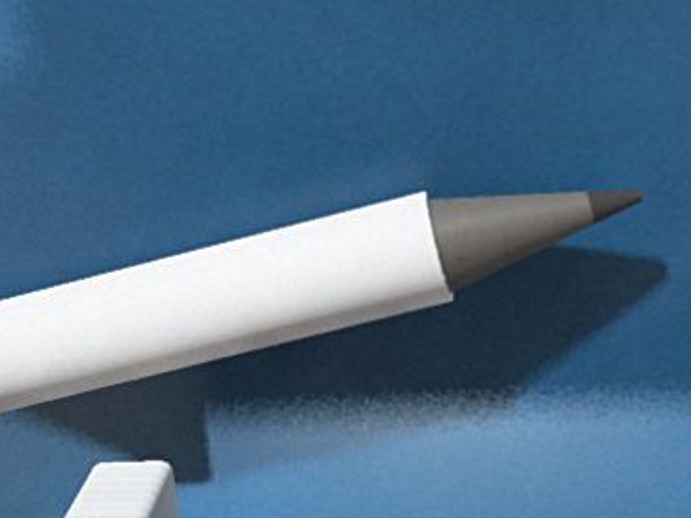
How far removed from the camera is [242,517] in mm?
145

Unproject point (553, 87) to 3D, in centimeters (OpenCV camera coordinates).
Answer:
(2.3, -1.9, 12.2)

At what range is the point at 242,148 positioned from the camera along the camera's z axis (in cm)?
12.7

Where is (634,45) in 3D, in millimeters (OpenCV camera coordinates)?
(32, -24, 120)

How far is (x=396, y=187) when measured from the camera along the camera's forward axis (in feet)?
0.419

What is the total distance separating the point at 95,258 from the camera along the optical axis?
5.25 inches

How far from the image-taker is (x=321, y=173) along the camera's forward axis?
128 millimetres

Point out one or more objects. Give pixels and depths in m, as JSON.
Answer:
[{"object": "marker", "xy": [187, 309], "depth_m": 0.121}]

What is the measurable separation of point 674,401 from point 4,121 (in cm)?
8.6

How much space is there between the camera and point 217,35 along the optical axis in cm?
12.3

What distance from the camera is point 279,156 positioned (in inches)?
5.02

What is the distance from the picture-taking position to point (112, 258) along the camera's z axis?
5.25 inches
